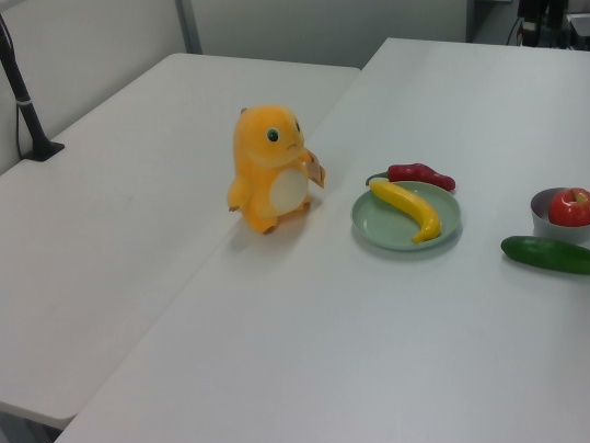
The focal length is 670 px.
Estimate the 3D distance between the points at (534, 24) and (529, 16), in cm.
2.2
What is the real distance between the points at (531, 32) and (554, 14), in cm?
10.0
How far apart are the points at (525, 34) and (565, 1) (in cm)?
10.4
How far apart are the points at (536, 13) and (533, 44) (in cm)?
5.2
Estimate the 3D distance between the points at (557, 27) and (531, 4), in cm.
10.0
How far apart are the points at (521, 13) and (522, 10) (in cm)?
0.5
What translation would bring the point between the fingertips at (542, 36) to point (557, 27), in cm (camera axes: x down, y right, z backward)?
-2.0, 3.0, -2.5
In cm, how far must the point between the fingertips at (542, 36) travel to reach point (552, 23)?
4.4
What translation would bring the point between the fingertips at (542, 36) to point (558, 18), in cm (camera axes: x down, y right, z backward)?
-3.2, 2.9, -1.7
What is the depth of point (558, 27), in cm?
99.9
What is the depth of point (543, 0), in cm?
90.8
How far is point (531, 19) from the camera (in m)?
0.899
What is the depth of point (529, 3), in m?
0.917
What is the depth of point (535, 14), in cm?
89.1
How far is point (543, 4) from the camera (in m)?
0.907
